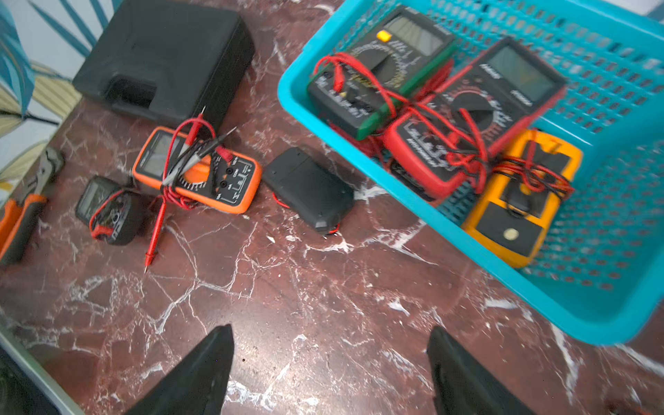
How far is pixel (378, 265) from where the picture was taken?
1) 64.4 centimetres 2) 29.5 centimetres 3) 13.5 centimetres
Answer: 2) 29.5 centimetres
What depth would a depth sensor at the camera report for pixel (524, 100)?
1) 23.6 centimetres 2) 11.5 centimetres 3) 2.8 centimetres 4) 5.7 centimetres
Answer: 1) 23.6 centimetres
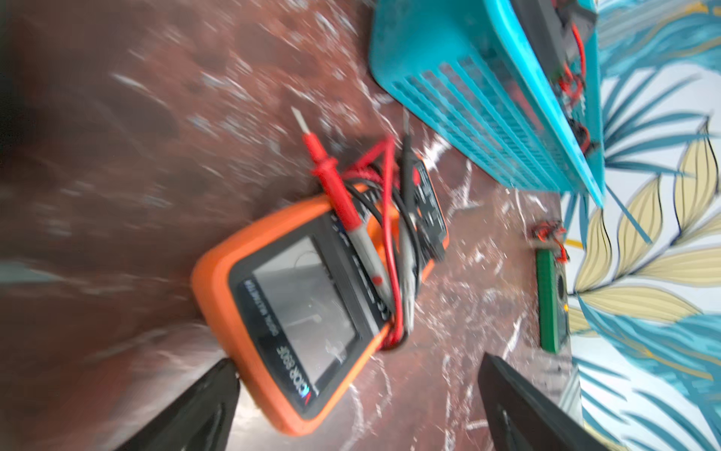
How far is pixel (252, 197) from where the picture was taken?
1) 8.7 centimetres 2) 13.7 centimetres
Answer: 2) 13.7 centimetres
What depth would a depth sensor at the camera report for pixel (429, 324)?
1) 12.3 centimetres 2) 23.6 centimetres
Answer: 2) 23.6 centimetres
